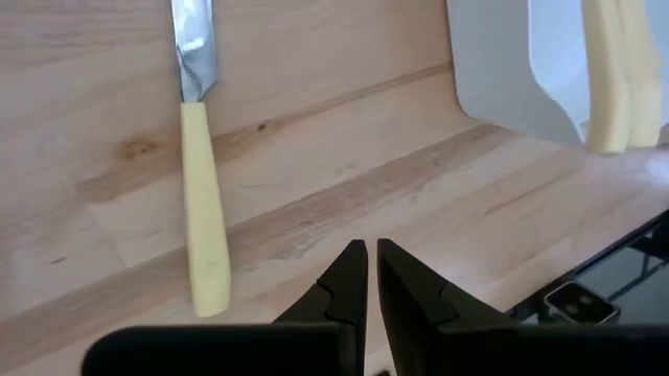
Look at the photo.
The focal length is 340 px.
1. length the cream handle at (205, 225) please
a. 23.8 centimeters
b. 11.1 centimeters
b
